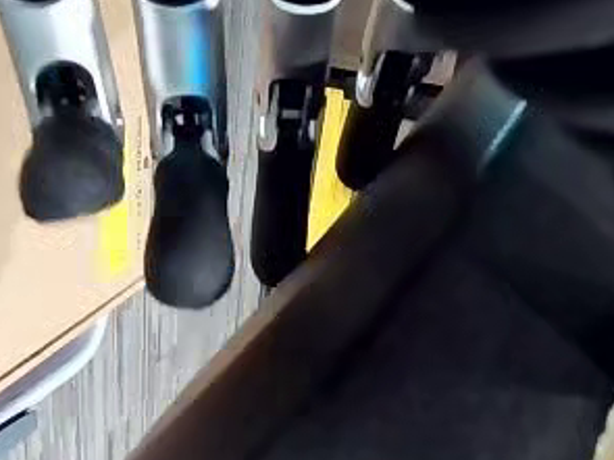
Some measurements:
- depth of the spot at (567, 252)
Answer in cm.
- Around 11.7 cm.
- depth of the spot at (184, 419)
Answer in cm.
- Around 11.4 cm.
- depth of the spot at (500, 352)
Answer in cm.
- Around 11.1 cm.
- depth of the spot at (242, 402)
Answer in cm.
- Around 10.8 cm.
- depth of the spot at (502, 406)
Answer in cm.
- Around 10.7 cm.
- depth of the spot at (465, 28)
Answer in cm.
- Around 7.2 cm.
